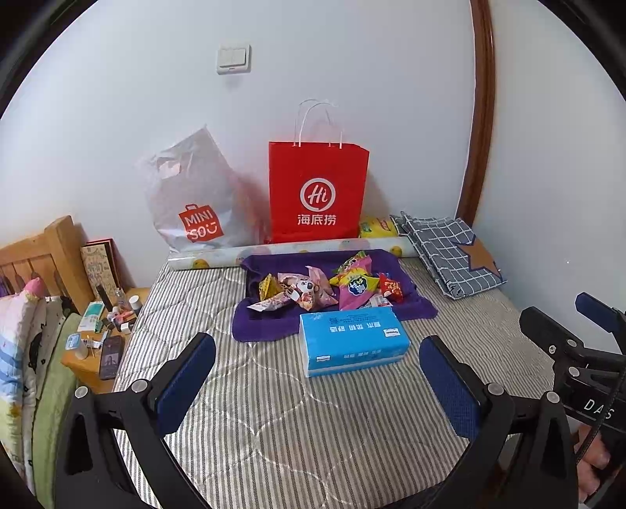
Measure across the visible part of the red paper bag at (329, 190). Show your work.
Physical size ≈ 22.5 cm
Endpoints: (269, 192), (364, 189)
Apparent size = √((364 - 269)² + (192 - 189)²) = 95 px
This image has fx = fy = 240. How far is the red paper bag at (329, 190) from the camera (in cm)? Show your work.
Depth = focal length · physical size / apparent size = 240 · 22.5 / 95 = 56.8 cm
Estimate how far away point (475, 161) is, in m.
0.66
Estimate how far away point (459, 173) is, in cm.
71.1
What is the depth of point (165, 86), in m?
0.41
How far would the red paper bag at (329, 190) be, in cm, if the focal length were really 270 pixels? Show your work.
Depth = focal length · physical size / apparent size = 270 · 22.5 / 95 = 63.9 cm
